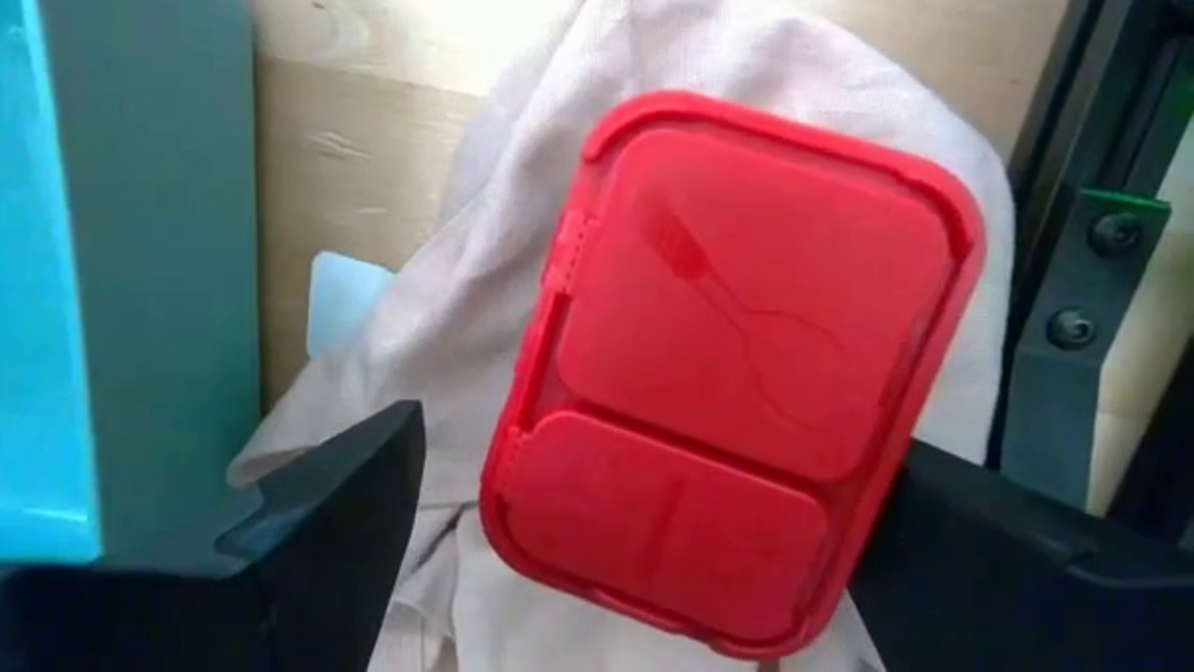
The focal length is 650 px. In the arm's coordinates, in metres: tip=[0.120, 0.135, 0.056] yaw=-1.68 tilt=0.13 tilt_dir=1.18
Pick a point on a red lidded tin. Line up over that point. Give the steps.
Red lidded tin: at (730, 366)
Going straight down, the gripper lands at: (624, 428)
Error right in the picture ≈ 0.013 m
Error up in the picture ≈ 0.022 m
Picture right, in the arm's axes = (cos(yaw), sin(yaw)) = (cos(-1.68), sin(-1.68)) = (-0.109, -0.994)
Picture up, in the arm's axes = (-sin(yaw), cos(yaw)) = (0.994, -0.109)
Move = error right * picture right + error up * picture up = 0.013 * (-0.109, -0.994) + 0.022 * (0.994, -0.109) = (0.020, -0.015) m
Goal = tip + move = (0.120, 0.135) + (0.020, -0.015) = (0.140, 0.120) m
Length of the move = sqrt(0.020^2 + (-0.015)^2) = 0.025 m
Lined up before moving (within 0.02 m)? 0.025 >= 0.02, so no
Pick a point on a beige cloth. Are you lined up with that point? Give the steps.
Beige cloth: at (522, 198)
Going straight down, the gripper lands at: (624, 428)
Error right in the picture ≈ -0.027 m
Error up in the picture ≈ 0.030 m
Picture right, in the arm's axes = (cos(yaw), sin(yaw)) = (cos(-1.68), sin(-1.68)) = (-0.109, -0.994)
Picture up, in the arm's axes = (-sin(yaw), cos(yaw)) = (0.994, -0.109)
Move = error right * picture right + error up * picture up = -0.027 * (-0.109, -0.994) + 0.030 * (0.994, -0.109) = (0.033, 0.024) m
Goal = tip + move = (0.120, 0.135) + (0.033, 0.024) = (0.153, 0.159) m
Length of the move = sqrt(0.033^2 + 0.024^2) = 0.041 m
Lined up (within 0.02 m)? 0.041 >= 0.02, so no
